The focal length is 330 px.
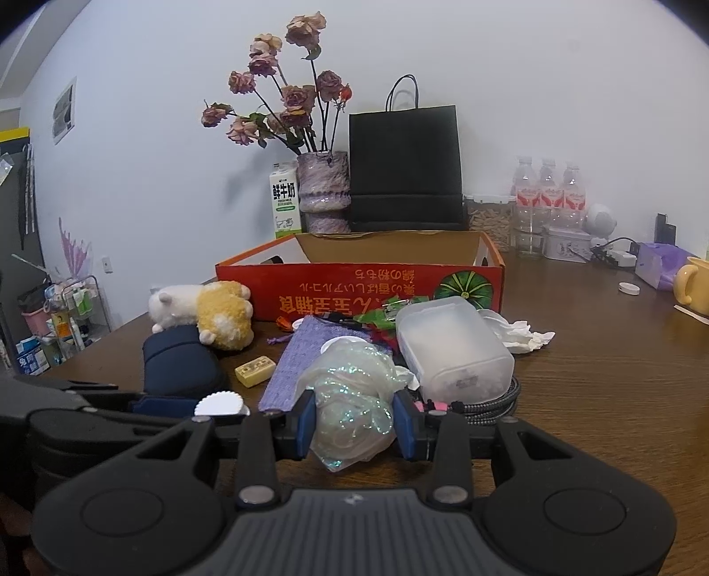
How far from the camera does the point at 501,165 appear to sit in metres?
0.677

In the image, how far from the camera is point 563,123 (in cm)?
57.2

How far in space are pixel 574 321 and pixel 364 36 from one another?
84.3 cm

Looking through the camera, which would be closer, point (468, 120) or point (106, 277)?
point (468, 120)

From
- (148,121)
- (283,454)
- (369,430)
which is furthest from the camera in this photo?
(148,121)

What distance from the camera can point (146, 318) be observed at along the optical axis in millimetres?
445

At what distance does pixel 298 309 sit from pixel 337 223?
464 millimetres

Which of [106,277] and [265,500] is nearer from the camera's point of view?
[265,500]

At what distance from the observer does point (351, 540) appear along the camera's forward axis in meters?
0.045

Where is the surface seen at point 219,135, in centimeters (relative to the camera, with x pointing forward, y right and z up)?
(87.5, -43.8, 59.3)

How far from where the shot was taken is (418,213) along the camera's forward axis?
0.687 metres

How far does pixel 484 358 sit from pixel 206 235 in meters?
1.084

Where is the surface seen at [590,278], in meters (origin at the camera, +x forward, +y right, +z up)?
(0.468, 0.412, 0.072)

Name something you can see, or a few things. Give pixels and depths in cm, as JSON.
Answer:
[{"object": "purple cloth", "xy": [297, 359], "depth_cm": 28.2}, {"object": "translucent plastic box", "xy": [452, 350], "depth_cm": 21.0}, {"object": "wooden counter", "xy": [621, 377], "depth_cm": 21.9}, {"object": "red cardboard box", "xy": [359, 284], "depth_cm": 33.3}, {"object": "crumpled iridescent plastic bag", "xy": [355, 399], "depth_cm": 12.8}]

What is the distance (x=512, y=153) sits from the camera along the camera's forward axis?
0.655 m

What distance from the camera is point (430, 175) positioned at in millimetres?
645

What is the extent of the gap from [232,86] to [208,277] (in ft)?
2.264

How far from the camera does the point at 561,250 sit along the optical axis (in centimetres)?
58.9
